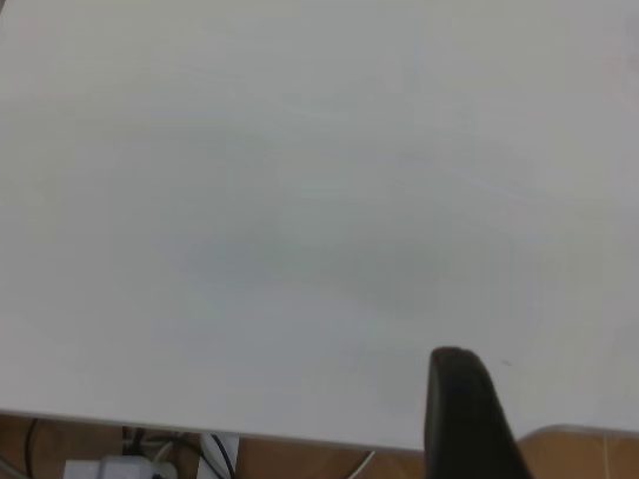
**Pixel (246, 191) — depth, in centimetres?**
53.6 cm

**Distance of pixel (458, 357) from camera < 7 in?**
yes

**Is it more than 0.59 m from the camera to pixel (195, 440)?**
yes

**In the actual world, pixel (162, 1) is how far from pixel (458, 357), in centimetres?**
56.3 cm

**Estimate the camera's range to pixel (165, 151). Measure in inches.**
21.7 in

